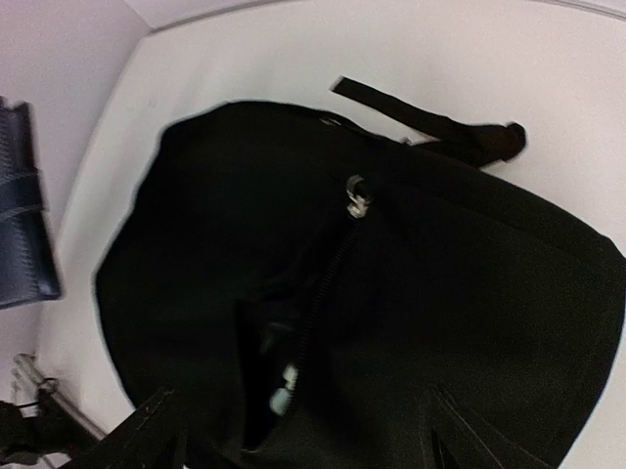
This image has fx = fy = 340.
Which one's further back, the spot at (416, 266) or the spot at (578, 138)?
spot at (578, 138)
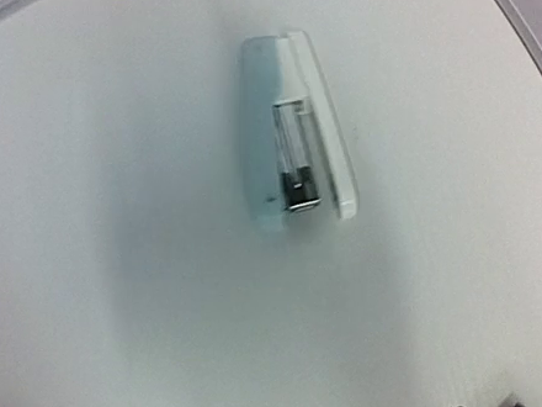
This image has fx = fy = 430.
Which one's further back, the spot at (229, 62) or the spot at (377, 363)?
spot at (229, 62)
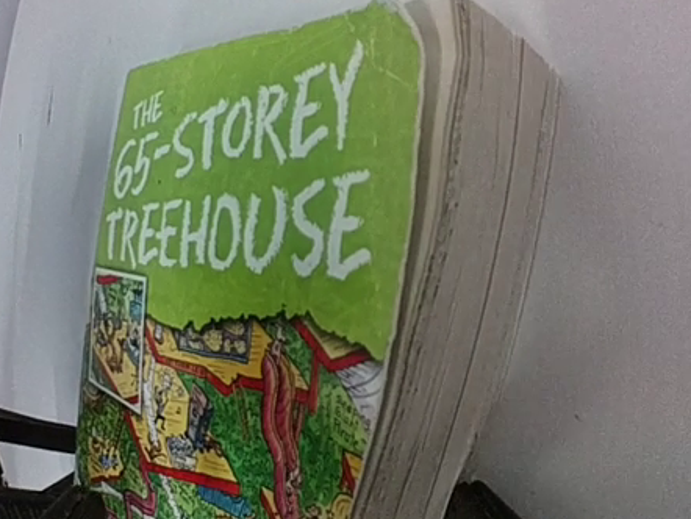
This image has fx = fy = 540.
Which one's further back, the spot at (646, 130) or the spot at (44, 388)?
spot at (44, 388)
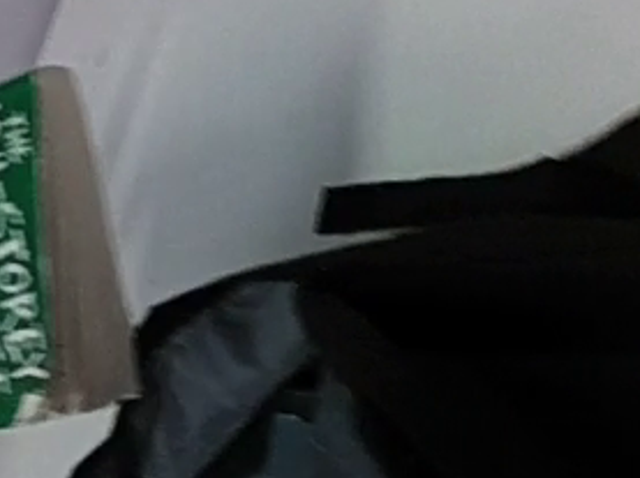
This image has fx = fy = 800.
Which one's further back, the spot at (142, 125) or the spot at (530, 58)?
spot at (142, 125)
